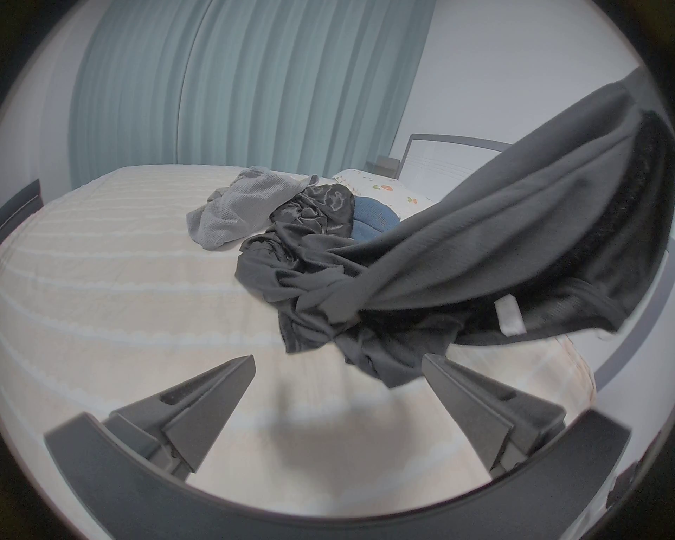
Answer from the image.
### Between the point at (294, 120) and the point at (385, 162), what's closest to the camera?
the point at (294, 120)

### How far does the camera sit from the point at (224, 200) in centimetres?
26.6 centimetres

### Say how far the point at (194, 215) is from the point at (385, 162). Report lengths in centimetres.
140.4 centimetres

